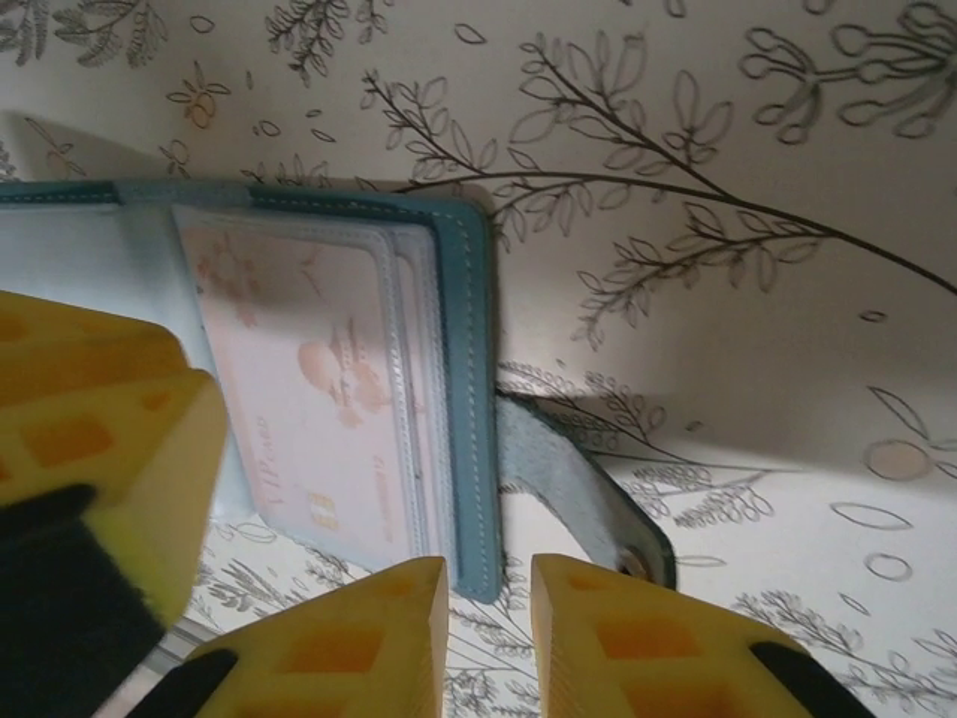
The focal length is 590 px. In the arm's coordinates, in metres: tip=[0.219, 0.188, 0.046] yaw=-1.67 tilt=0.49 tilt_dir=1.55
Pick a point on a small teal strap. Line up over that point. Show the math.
Small teal strap: at (576, 479)
Spot straight below the gripper: (560, 471)
Offset right in the picture ~ 0.004 m
Offset up in the picture ~ 0.000 m
Picture right, in the arm's axes = (cos(yaw), sin(yaw)) = (cos(-1.67), sin(-1.67)) = (-0.099, -0.995)
Picture up, in the arm's axes = (-sin(yaw), cos(yaw)) = (0.995, -0.099)
Move = offset right * picture right + offset up * picture up = 0.004 * (-0.099, -0.995) + 0.000 * (0.995, -0.099) = (0.000, -0.004) m
New position = tip + move = (0.219, 0.188) + (0.000, -0.004) = (0.219, 0.184) m
Length of the move = sqrt(0.000**2 + (-0.004)**2) = 0.004 m
Already lined up (within 0.02 m)? 0.004 < 0.02, so yes
